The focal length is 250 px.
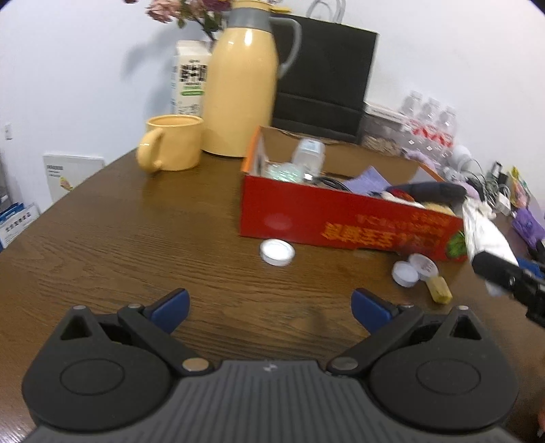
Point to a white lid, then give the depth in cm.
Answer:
(277, 252), 23.8 cm

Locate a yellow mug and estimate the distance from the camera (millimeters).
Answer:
(170, 143), 351 millimeters

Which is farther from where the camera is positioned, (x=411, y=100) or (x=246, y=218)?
(x=411, y=100)

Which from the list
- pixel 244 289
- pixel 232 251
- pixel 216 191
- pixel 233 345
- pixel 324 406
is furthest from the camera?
pixel 216 191

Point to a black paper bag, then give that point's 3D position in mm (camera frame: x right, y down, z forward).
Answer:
(327, 85), at (127, -319, 498)

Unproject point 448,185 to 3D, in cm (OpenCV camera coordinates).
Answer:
(24.6, -5.9, 28.6)

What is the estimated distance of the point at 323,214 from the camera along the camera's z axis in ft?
0.803

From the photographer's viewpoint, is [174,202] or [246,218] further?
[174,202]

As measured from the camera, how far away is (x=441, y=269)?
26.9 centimetres

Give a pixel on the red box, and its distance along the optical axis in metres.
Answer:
(341, 225), 0.252 metres

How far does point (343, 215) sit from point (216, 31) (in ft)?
1.702

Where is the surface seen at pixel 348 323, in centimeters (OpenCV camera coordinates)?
(6.4, 7.9, 19.2)

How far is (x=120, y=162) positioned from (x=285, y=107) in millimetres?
374

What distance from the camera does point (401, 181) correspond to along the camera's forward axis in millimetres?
457

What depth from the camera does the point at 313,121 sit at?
54.5cm

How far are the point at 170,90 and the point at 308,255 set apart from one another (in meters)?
0.664

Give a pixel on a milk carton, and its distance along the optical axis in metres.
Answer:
(189, 78), 0.460 metres

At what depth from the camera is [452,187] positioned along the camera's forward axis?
0.287 metres

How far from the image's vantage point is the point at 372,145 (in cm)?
54.1

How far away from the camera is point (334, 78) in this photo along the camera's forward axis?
1.597ft

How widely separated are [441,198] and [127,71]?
2.875 feet

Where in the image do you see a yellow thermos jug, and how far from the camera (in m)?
(242,89), 0.394 m

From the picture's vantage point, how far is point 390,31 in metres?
0.471
